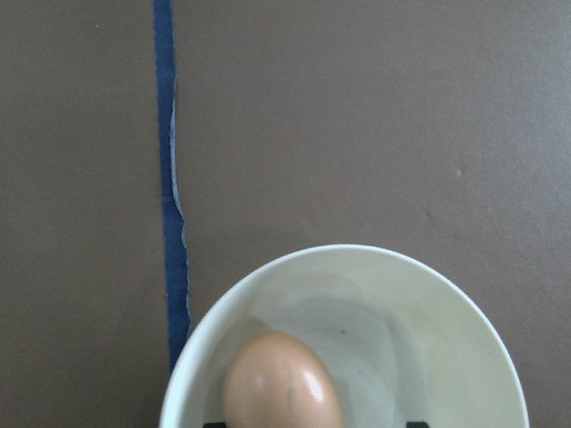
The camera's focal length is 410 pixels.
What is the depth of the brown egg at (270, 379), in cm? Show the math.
Actual size ≈ 4.1 cm
Endpoints: (225, 379), (331, 379)
Apparent size = 331 - 225 = 106 px
Depth = focal length · actual size / apparent size = 410 · 4.1 / 106 = 15.9 cm
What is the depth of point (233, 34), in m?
0.21
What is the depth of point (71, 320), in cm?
17.9
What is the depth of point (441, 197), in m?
0.21
